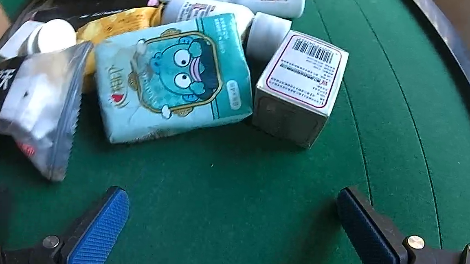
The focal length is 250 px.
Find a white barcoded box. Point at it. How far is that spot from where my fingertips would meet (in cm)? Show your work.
Where the fingertips would meet: at (234, 185), depth ≈ 12.9 cm
White barcoded box: at (298, 87), depth ≈ 10.9 cm
Forward = object depth - fingertip depth = 10.9 - 12.9 = -2.0 cm
Right of the fingertips ≈ 2.8 cm
Down from the fingertips ≈ -4.9 cm
Total distance = √(forward² + right² + down²) = √((-2.0)² + 2.8² + (-4.9)²) = 6.0 cm
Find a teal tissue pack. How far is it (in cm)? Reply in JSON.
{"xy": [167, 80], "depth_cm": 11.7}
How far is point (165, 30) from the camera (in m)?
0.118
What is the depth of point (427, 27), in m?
0.206
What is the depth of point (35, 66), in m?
0.104
